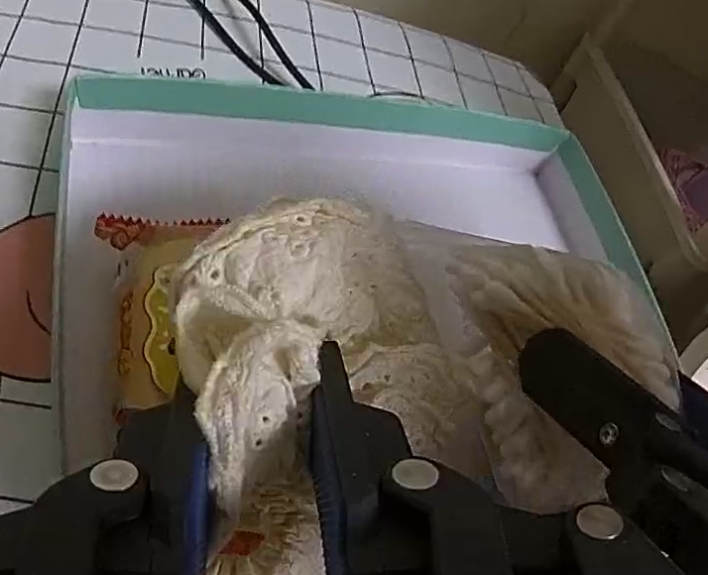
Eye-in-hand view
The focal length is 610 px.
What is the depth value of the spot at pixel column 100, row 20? 244 mm
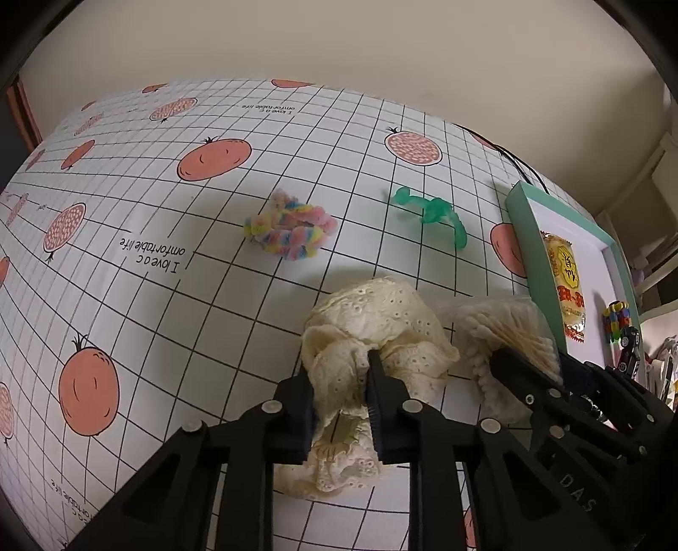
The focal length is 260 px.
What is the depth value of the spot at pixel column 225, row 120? 225 mm
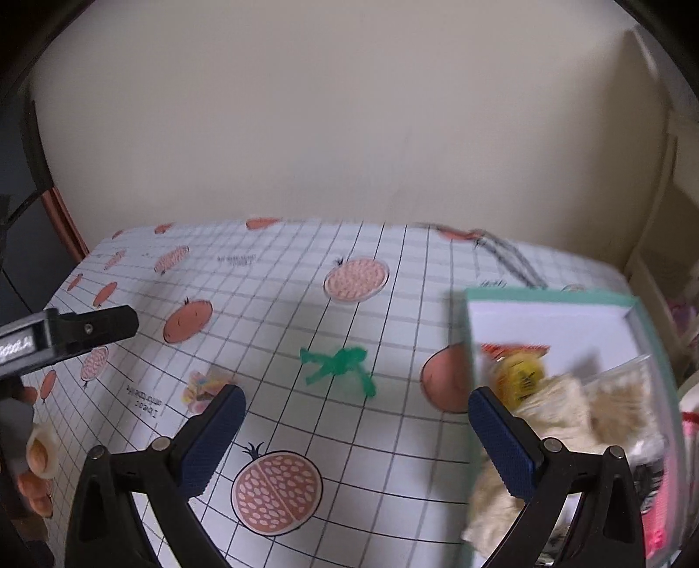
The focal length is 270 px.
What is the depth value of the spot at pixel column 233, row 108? 325 mm
